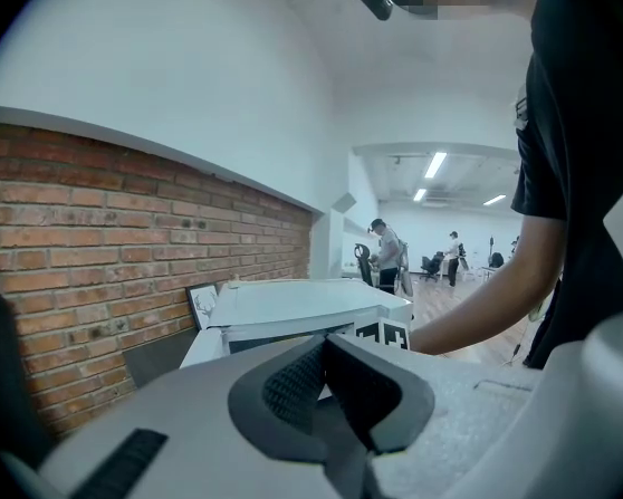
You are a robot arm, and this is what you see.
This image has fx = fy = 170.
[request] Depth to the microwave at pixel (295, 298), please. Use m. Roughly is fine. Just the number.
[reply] 0.39
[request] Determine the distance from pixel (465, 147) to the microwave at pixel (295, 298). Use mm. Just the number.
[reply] 1884
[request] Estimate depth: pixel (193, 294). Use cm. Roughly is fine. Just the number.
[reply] 60
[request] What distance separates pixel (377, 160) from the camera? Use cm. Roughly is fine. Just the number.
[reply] 326
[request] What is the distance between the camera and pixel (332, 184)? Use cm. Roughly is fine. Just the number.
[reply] 147
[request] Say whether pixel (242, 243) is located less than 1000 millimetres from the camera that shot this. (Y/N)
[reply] Y
